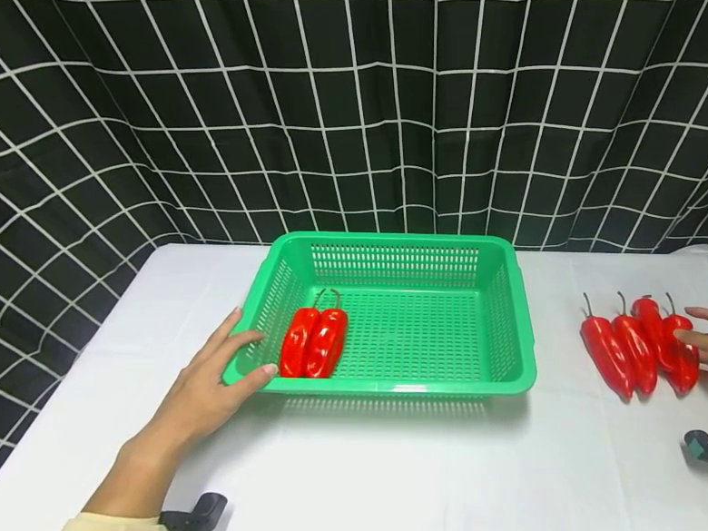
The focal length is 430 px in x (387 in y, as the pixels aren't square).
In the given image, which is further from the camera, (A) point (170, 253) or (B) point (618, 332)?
(A) point (170, 253)

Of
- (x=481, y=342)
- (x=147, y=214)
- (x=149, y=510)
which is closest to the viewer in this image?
(x=149, y=510)

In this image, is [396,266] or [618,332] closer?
[618,332]

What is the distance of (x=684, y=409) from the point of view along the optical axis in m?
0.490

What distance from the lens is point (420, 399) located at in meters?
0.540

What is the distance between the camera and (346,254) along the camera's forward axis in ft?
2.170

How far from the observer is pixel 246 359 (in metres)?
0.531

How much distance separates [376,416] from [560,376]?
0.824 ft

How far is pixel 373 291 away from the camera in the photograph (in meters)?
0.687

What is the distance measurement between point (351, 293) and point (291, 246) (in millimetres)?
123

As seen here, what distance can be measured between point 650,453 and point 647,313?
0.207m

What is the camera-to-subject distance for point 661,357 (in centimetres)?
51.3

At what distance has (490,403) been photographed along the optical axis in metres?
0.535

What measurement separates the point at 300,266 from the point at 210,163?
8.17 inches

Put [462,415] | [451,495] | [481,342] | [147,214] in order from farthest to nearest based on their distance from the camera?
[147,214], [481,342], [462,415], [451,495]

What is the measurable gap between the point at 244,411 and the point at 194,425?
125 millimetres

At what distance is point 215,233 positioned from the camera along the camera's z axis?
809mm

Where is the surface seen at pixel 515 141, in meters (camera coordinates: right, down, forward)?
(0.223, -0.192, 0.568)

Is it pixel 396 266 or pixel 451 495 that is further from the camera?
pixel 396 266

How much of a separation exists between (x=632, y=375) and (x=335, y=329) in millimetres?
398

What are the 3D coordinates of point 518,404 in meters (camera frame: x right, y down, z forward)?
(0.208, 0.197, 0.531)

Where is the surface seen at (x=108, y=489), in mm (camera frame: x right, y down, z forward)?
(-205, 211, 424)

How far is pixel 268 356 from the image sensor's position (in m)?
0.567
